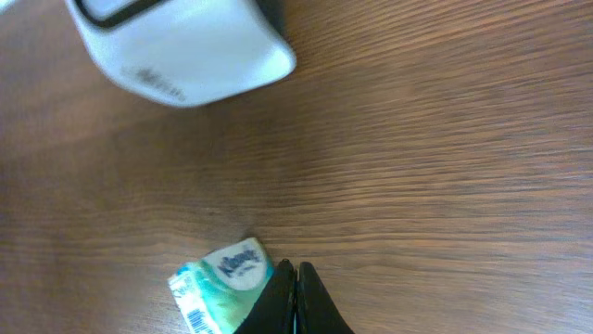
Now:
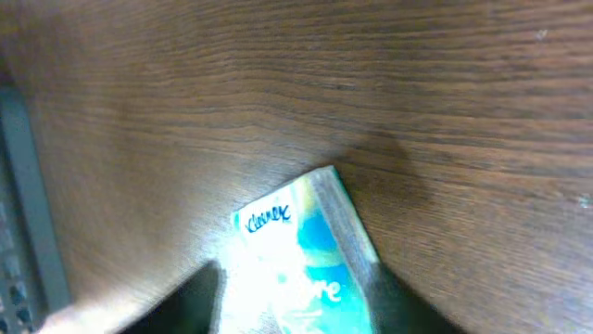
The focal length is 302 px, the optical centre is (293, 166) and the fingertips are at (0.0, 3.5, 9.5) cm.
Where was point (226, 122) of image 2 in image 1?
[141, 242]
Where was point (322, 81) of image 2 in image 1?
[201, 210]
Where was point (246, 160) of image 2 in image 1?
[159, 268]
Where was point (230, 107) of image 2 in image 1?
[143, 230]
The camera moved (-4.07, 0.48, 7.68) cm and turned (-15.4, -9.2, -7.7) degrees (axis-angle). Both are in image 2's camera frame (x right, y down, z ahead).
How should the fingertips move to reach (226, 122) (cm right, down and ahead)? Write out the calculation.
Same point in image 1: (141, 242)
Lens distortion: small
With the camera's turn undone = (141, 242) rotated by (15.4, 9.2, 7.7) degrees = (198, 141)
Disparity in x = 198 − 226 = -28 px
Pixels from centre = 198 − 293 = -95 px
Depth = (focal length × move right − pixels from centre × move ahead) / disparity = (302 × (-4.07) − (-95) × 7.68) / (-28) = (-1229.14 − (-729.6)) / (-28) = -499.54 / (-28) = 17.8 cm
Right of the camera = (x − centre x) × depth / focal length = (226 − 293) × 17.8 / 302 = -3.9 cm
Down from the camera = (y − centre y) × depth / focal length = (122 − 166) × 17.8 / 302 = -2.6 cm
Offset = (right, down, depth) − fingertips = (-3.9, -2.6, 17.8) − (0.0, 3.5, 9.5) = (-3.9, -6.1, 8.3) cm
If I closed now, would that point be between the fingertips? no
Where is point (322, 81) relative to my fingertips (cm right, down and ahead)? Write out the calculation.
Same point in image 1: (201, 210)
Lens distortion: small
With the camera's turn undone = (201, 210) rotated by (15.4, 9.2, 7.7) degrees = (252, 119)
Disparity in x = 252 − 322 = -70 px
Pixels from centre = 252 − 293 = -41 px
Depth = (focal length × move right − pixels from centre × move ahead) / disparity = (302 × (-4.07) − (-41) × 7.68) / (-70) = (-1229.14 − (-314.88)) / (-70) = -914.26 / (-70) = 13.1 cm
Right of the camera = (x − centre x) × depth / focal length = (322 − 293) × 13.1 / 302 = 1.3 cm
Down from the camera = (y − centre y) × depth / focal length = (81 − 166) × 13.1 / 302 = -3.7 cm
Offset = (right, down, depth) − fingertips = (1.3, -3.7, 13.1) − (0.0, 3.5, 9.5) = (1.3, -7.2, 3.6) cm
If I closed now, would that point be between the fingertips? no
